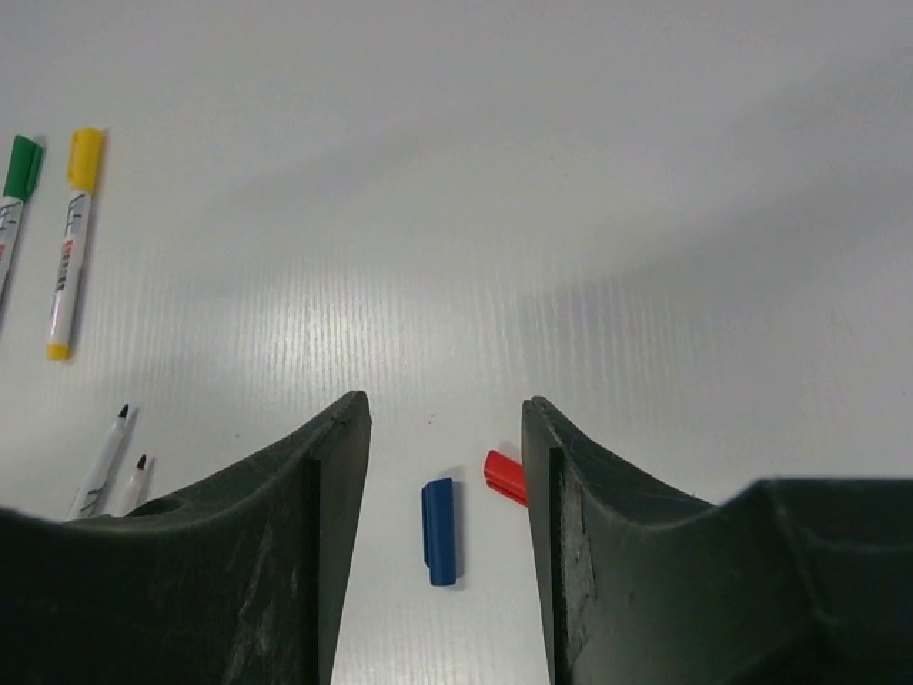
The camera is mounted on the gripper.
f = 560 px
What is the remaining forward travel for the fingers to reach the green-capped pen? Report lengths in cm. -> 22.3
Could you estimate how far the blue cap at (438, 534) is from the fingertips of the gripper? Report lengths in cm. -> 10.0
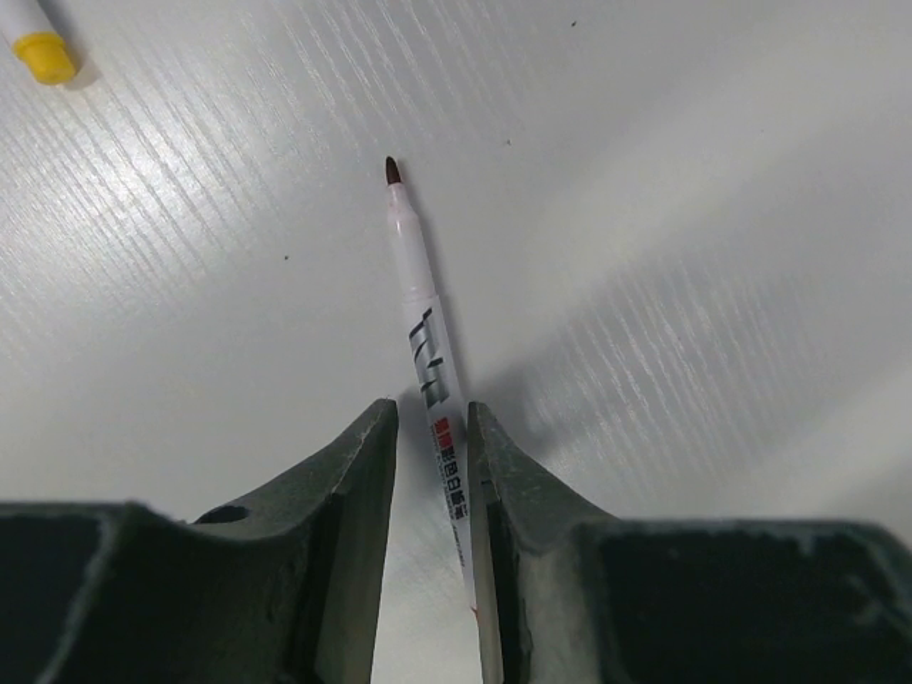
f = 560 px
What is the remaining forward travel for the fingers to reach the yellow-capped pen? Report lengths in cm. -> 5.2
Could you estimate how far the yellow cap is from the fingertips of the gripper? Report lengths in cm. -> 13.1
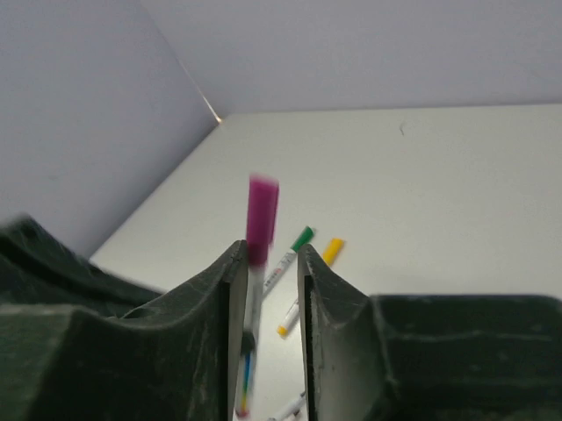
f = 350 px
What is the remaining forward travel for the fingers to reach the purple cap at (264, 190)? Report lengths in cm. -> 1.3
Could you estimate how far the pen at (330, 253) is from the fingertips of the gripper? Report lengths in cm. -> 29.8
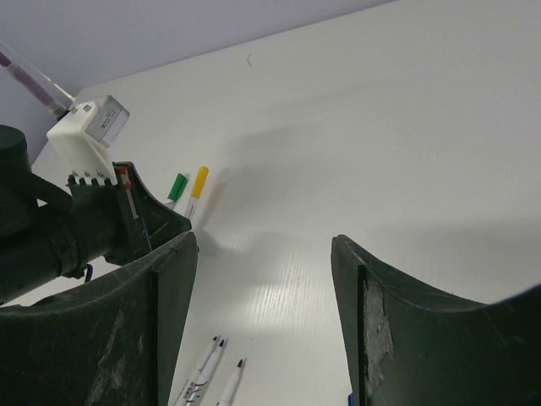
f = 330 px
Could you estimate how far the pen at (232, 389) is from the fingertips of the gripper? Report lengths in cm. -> 21.6
